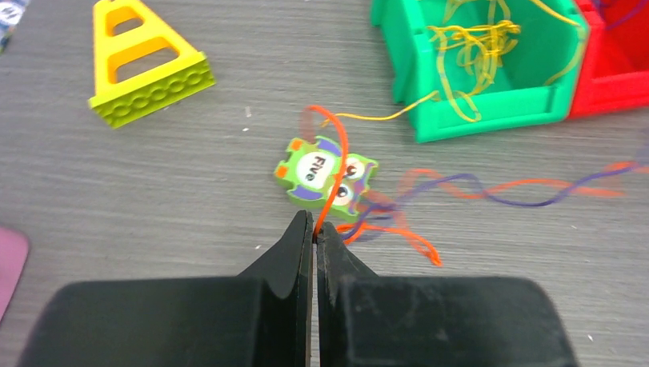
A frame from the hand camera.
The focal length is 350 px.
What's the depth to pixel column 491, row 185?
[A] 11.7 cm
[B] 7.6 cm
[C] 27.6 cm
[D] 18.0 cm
[C] 27.6 cm
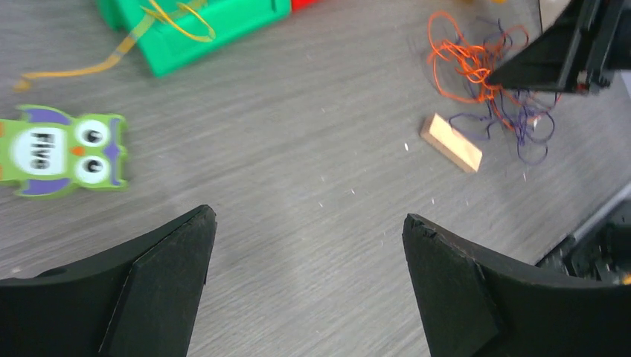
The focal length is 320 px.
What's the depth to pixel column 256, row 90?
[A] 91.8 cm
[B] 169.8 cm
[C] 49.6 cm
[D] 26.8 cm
[D] 26.8 cm
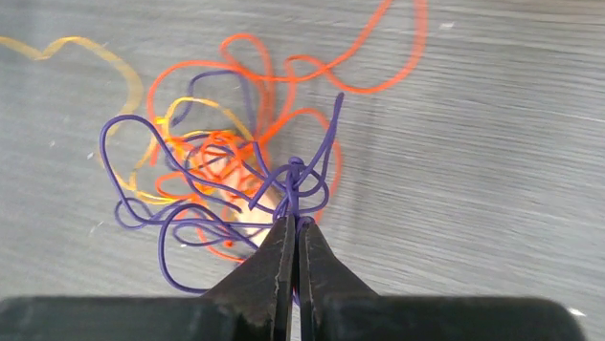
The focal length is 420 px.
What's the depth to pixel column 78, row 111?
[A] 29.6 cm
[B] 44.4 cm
[A] 29.6 cm
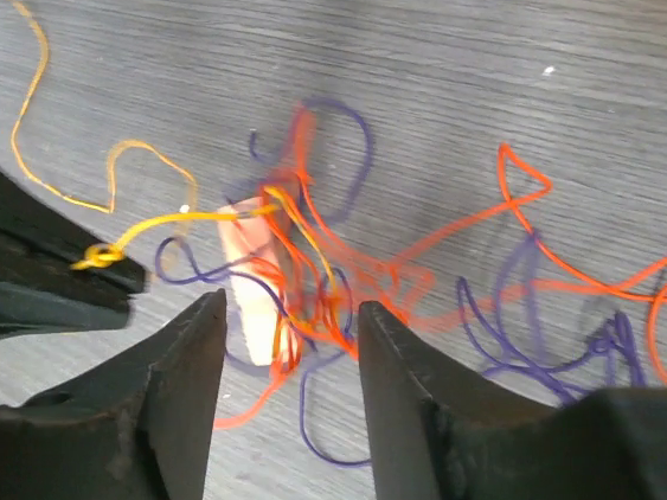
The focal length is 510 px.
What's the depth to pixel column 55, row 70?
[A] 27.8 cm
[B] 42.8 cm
[A] 27.8 cm
